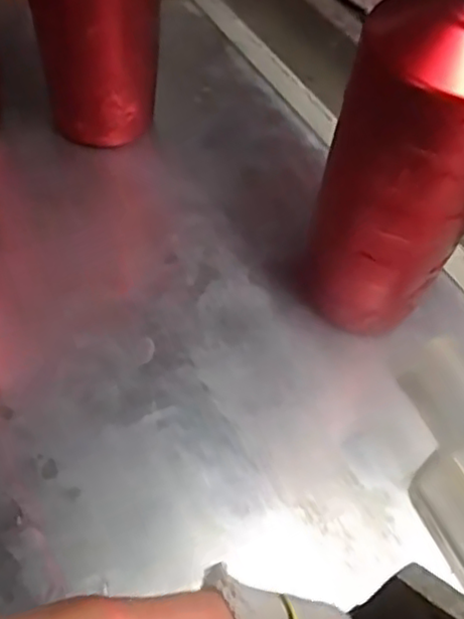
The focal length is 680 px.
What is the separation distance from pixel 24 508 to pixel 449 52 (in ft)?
0.94

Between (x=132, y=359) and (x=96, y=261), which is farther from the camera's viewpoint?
(x=96, y=261)

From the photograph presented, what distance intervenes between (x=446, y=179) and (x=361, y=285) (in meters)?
0.09

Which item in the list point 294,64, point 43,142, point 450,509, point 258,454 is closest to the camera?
point 450,509

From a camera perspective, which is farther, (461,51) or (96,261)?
(96,261)

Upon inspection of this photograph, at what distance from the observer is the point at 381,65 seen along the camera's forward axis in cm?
29.9

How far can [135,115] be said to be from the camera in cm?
47.2

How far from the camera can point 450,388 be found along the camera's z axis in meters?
0.38

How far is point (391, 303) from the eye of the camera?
0.39 metres

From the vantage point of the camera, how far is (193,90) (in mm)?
535

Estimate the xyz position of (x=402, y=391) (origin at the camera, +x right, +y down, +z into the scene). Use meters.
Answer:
(0.096, 0.046, 0.387)

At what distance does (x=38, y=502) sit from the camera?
33.5 cm

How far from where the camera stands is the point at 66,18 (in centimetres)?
41.2

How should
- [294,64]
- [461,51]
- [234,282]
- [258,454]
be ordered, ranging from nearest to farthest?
1. [461,51]
2. [258,454]
3. [234,282]
4. [294,64]

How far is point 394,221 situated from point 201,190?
0.563 feet

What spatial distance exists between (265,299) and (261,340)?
32 mm

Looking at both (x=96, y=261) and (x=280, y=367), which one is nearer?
(x=280, y=367)

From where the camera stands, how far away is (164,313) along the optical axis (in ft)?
1.34

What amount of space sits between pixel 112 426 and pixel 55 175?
0.20 metres

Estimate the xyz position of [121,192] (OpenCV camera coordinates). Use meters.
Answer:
(-0.078, -0.082, 0.475)

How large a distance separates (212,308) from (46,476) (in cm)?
13.7

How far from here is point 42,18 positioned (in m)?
0.43

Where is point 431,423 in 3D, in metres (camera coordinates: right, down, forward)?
(0.110, 0.063, 0.380)
